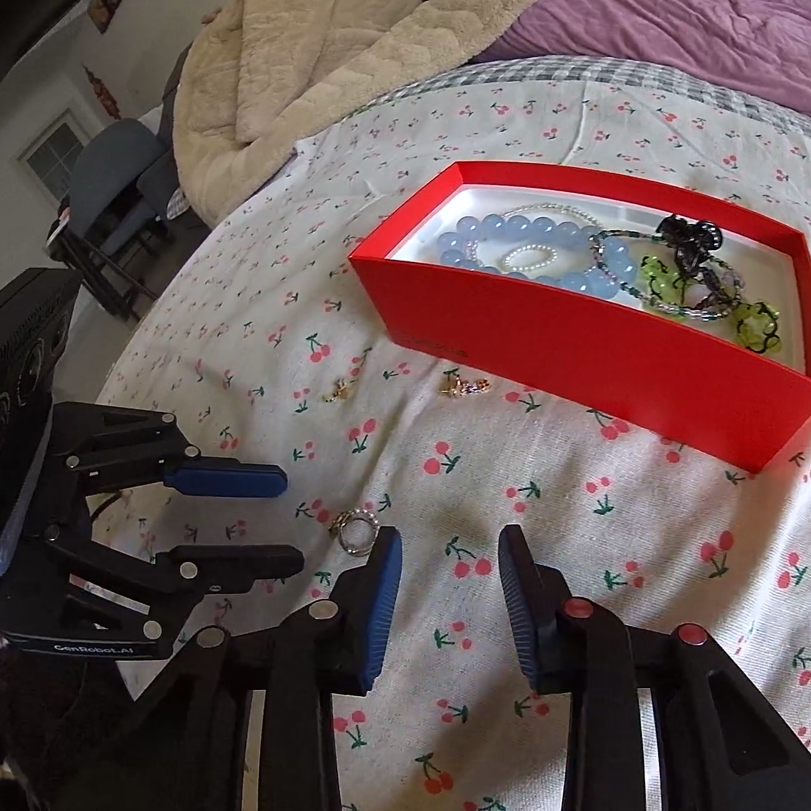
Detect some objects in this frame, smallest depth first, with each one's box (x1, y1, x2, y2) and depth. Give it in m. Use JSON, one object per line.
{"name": "black hair claw clip", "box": [656, 215, 724, 279], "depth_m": 0.110}
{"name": "blue bead bracelet", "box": [437, 203, 638, 300], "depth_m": 0.124}
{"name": "silver ring", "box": [329, 508, 381, 557], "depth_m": 0.157}
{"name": "gold earring", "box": [440, 376, 491, 397], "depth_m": 0.166}

